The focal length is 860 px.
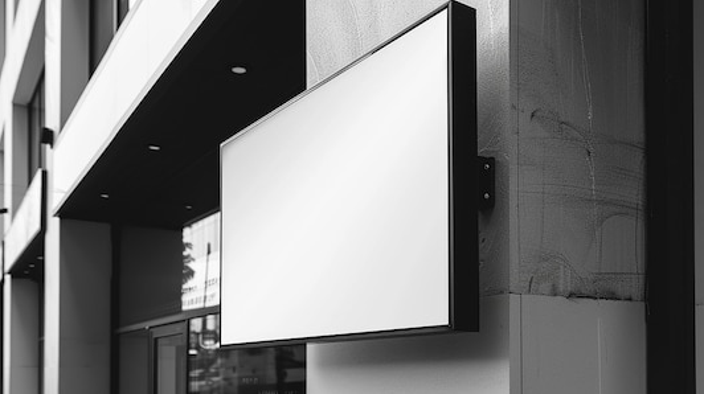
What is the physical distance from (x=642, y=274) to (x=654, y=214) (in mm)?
151

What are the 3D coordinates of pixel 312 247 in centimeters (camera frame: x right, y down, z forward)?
(-12, 15, 255)

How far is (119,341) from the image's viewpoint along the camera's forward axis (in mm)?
9034

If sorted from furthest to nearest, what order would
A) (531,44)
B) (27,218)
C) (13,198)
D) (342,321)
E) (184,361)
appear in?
1. (13,198)
2. (27,218)
3. (184,361)
4. (342,321)
5. (531,44)

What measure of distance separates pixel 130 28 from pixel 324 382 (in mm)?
4008

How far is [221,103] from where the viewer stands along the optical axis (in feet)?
17.1

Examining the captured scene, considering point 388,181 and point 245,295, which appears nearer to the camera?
point 388,181

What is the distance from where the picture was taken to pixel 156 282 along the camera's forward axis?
824 cm

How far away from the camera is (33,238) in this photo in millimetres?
10576

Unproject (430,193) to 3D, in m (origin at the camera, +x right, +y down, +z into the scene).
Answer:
(0.18, -0.01, 2.01)

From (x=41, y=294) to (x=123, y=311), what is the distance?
22.2 feet

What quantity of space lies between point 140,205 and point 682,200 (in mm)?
6988

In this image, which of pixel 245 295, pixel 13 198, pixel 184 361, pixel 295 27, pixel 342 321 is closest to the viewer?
pixel 342 321

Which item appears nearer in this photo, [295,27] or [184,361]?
[295,27]

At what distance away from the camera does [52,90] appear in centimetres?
921

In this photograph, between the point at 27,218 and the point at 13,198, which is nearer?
the point at 27,218

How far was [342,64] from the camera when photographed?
8.81ft

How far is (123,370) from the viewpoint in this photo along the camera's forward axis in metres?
8.93

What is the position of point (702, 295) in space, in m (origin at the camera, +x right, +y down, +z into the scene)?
(0.83, 0.23, 2.04)

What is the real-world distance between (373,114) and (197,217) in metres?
5.60

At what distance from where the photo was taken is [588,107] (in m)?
2.07

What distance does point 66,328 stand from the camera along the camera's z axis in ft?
28.8

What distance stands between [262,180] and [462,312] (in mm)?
1202
